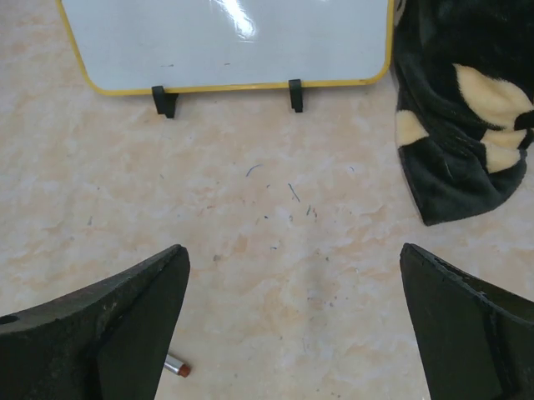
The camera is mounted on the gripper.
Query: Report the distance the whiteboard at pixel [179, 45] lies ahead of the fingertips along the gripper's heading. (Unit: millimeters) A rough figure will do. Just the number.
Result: 302
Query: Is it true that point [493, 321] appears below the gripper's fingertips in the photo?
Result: yep
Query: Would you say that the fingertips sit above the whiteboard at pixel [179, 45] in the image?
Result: nope
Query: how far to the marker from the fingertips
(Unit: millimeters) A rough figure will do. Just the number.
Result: 244
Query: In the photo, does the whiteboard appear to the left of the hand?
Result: yep
